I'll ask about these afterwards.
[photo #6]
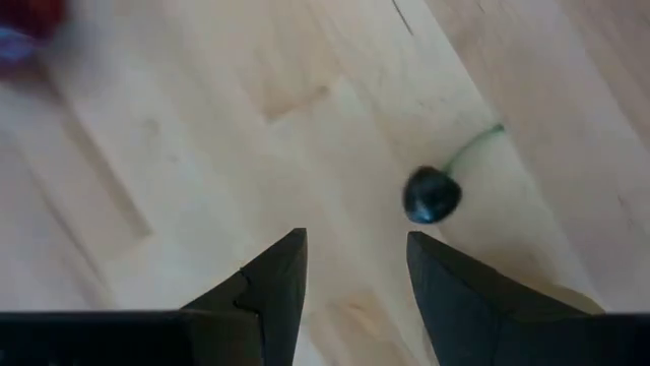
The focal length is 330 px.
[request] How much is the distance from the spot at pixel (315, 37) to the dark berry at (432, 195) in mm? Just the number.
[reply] 88
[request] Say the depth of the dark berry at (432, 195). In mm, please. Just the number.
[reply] 135
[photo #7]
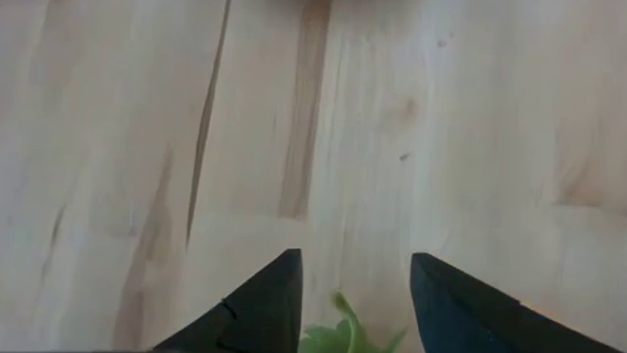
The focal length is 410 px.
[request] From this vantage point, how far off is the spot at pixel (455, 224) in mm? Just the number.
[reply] 143
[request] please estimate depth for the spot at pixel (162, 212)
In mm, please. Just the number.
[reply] 159
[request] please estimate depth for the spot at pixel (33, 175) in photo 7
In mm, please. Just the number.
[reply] 171
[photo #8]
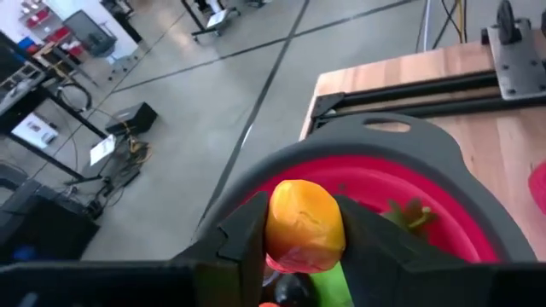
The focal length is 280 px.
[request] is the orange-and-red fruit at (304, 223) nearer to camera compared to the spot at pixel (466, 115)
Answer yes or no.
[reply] Yes
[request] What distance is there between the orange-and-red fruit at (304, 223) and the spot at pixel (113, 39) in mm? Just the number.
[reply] 5709
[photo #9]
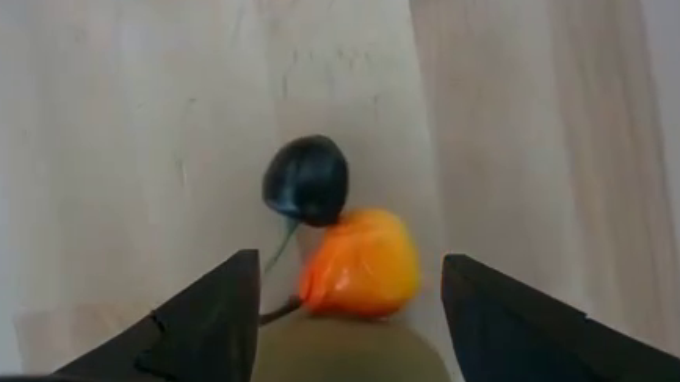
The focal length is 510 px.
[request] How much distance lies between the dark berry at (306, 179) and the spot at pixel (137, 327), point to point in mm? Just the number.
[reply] 72
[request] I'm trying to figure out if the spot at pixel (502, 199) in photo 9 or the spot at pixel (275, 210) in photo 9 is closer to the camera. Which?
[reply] spot at pixel (275, 210) in photo 9
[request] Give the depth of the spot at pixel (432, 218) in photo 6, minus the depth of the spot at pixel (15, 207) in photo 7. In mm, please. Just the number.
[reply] -31
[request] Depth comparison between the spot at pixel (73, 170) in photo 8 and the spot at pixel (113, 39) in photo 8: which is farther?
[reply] spot at pixel (113, 39) in photo 8
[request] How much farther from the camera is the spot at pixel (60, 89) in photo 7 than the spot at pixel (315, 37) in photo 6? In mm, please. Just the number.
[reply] 30
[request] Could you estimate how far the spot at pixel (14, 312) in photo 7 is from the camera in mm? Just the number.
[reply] 156
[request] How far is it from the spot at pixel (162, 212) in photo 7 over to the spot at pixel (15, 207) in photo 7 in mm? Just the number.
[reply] 64
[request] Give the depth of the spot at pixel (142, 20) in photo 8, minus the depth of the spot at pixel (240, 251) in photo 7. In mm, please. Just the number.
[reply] 5475
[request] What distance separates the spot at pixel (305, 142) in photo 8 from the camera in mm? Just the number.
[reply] 218
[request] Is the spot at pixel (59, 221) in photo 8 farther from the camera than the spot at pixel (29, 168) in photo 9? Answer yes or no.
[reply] Yes
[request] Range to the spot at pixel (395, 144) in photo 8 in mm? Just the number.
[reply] 180
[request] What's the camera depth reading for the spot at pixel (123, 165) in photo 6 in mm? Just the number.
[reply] 173
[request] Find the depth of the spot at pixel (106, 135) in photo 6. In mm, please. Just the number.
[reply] 172
